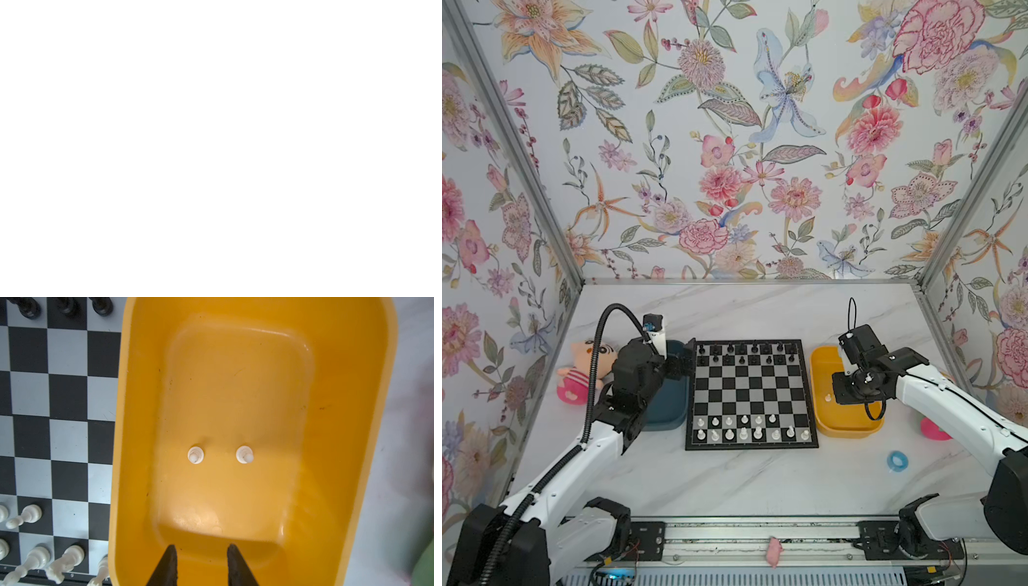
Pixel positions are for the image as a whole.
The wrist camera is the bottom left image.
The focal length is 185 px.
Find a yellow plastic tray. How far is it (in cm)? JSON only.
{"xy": [357, 408], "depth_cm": 12.3}
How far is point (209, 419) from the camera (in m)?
0.179
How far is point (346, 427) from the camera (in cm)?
13.1
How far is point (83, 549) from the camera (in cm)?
18.3
